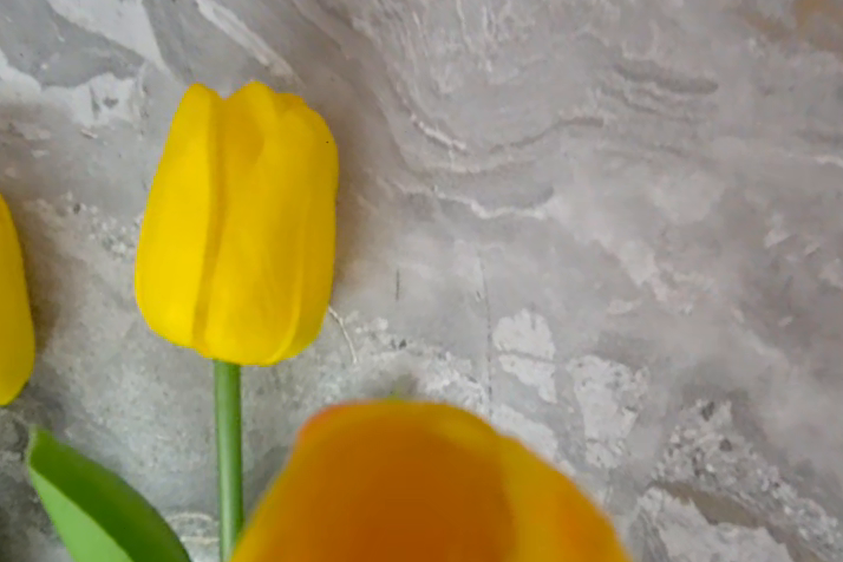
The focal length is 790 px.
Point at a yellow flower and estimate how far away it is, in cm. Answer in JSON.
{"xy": [235, 246], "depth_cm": 12.7}
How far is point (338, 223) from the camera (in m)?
0.153
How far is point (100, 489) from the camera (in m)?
0.152
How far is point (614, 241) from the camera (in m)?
0.141
